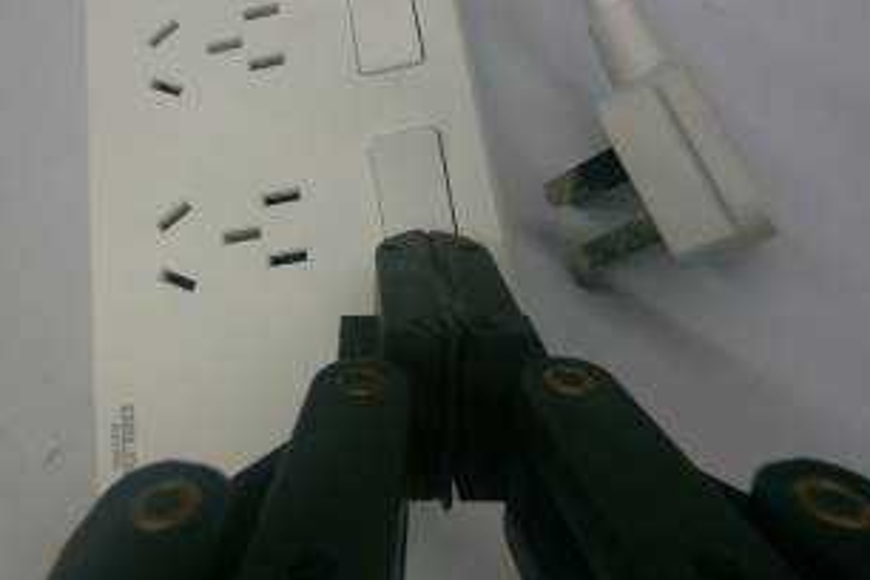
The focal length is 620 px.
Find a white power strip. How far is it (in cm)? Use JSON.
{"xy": [285, 126], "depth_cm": 12.9}
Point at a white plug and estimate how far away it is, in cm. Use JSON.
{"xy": [672, 154], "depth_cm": 10.2}
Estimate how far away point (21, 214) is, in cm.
16.5
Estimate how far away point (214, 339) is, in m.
0.122
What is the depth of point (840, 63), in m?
0.134
